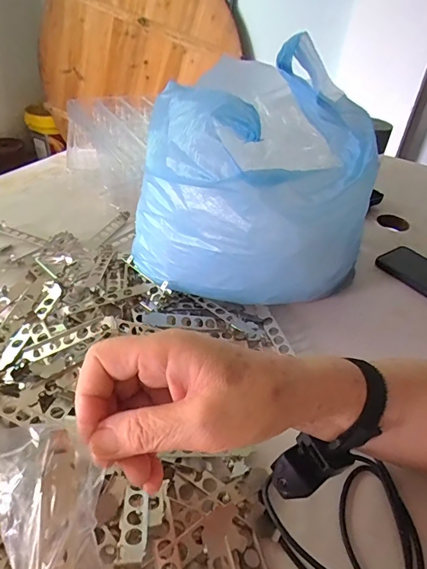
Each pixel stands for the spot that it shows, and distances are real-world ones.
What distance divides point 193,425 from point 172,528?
0.526 feet

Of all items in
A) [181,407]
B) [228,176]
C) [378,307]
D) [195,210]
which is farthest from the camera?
[378,307]

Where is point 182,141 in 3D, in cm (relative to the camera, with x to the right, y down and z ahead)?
(-3.1, -14.4, 40.5)

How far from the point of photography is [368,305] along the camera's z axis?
22.10 inches

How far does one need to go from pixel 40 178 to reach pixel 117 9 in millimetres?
1405

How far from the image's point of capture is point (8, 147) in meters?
2.102

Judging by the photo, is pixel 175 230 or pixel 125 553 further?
pixel 175 230

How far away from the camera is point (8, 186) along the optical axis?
77.5 centimetres

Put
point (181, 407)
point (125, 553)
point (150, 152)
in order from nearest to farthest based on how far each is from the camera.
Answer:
1. point (181, 407)
2. point (125, 553)
3. point (150, 152)

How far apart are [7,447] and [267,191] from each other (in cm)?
33.2

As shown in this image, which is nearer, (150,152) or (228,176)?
(228,176)

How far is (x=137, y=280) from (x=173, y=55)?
1627 millimetres

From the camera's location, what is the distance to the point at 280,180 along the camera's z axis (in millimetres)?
400

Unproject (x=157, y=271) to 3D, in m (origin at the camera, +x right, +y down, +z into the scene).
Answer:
(-0.072, -0.017, 0.516)

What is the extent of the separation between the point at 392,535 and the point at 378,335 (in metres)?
0.242

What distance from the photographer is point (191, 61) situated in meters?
1.797

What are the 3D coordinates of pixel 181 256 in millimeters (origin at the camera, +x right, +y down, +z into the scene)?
(-38, -33, 478)

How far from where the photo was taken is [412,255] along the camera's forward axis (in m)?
0.639

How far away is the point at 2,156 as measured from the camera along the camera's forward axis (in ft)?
6.857

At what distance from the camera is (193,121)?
0.397 m

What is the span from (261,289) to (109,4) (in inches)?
73.32

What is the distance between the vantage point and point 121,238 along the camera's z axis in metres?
0.649

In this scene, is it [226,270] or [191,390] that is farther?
[226,270]
